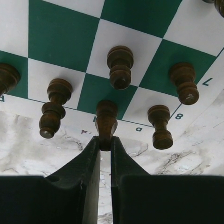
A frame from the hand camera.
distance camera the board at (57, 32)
about 11.5 centimeters
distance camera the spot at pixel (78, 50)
about 12.3 centimeters
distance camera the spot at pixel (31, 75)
about 13.8 centimeters
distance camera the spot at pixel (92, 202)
about 8.1 centimeters
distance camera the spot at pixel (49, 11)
about 10.7 centimeters
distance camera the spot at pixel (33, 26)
about 11.3 centimeters
